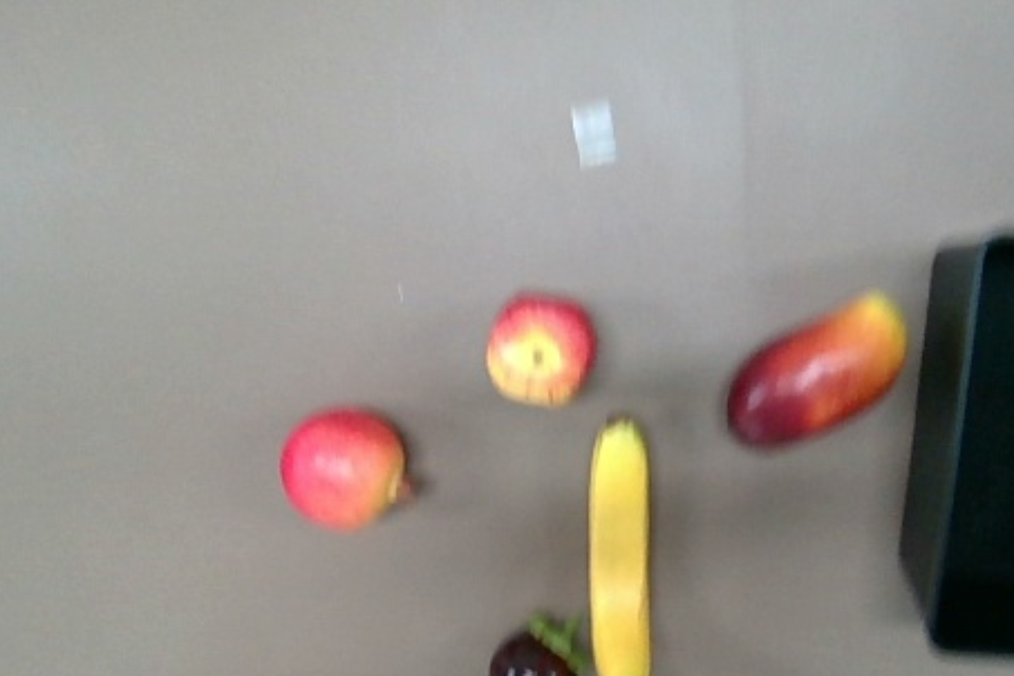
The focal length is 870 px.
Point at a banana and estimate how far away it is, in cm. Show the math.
Pixel: (618, 518)
Edges: (589, 576), (647, 576)
Apparent size = 647 − 589 = 58 px
Actual size ≈ 3.8 cm
Depth = focal length × actual size / apparent size = 870 × 3.8 / 58 = 57.0 cm
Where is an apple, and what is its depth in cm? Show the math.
Pixel: (545, 339)
Edges: (528, 401), (554, 297)
Apparent size = √((554 − 528)² + (401 − 297)²) = 107 px
Actual size ≈ 6.4 cm
Depth = focal length × actual size / apparent size = 870 × 6.4 / 107 = 52.0 cm
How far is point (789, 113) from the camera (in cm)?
52.6
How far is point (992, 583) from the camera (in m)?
0.57
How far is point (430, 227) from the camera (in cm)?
56.1
